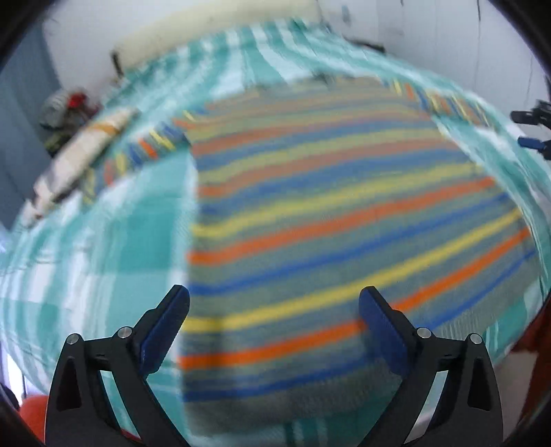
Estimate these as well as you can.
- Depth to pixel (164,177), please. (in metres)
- Approx. 0.264 metres
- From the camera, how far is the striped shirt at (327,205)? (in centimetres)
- Approx. 19.2 centimetres
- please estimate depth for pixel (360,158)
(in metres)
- Approx. 0.225 metres
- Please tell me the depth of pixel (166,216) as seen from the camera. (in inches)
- Approx. 8.6 inches
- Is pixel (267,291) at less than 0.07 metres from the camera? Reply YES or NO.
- NO
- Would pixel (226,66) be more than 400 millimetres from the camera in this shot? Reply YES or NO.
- YES
